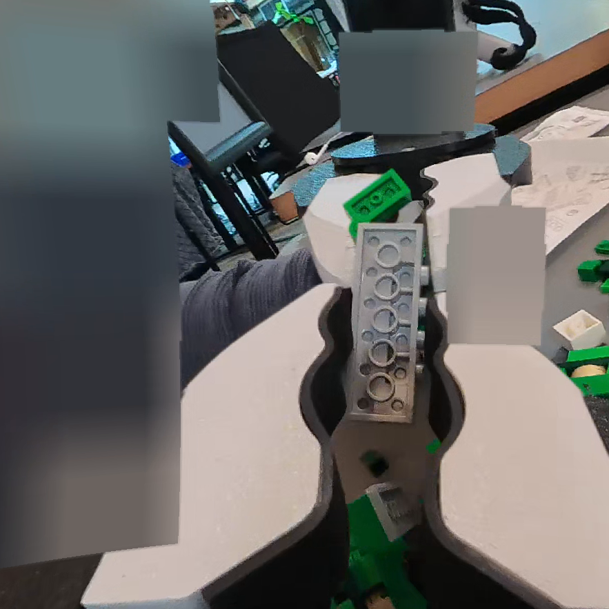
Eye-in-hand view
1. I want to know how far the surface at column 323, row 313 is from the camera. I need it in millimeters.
115 mm
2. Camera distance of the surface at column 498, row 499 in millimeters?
70 mm
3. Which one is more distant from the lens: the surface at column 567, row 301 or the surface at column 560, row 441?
the surface at column 567, row 301
